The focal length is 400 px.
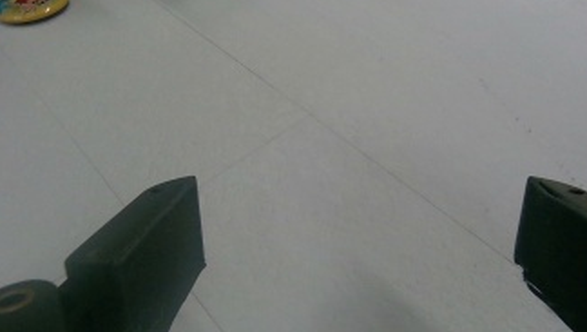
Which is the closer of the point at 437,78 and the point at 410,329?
the point at 410,329

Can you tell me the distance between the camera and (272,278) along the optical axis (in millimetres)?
145

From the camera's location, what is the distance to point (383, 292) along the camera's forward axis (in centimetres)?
13.9

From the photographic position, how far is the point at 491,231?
15.3 cm

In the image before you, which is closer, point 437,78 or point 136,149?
point 136,149

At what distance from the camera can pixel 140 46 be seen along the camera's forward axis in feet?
0.786

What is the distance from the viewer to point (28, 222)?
16.5cm

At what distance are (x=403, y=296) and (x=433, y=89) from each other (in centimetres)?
11.8

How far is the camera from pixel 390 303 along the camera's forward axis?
0.137 meters

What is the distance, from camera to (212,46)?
0.778 feet

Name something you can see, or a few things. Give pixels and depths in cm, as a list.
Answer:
- badge (31, 4): 26.0 cm

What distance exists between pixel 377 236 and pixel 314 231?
25mm

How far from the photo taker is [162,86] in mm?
216

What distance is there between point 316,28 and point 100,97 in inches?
5.07

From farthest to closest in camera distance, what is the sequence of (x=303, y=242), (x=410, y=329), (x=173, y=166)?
(x=173, y=166) → (x=303, y=242) → (x=410, y=329)

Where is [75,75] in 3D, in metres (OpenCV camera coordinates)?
(-0.118, -0.049, 0.224)

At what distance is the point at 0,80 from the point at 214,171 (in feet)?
0.452

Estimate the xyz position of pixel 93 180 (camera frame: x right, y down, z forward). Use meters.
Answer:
(-0.087, 0.006, 0.178)
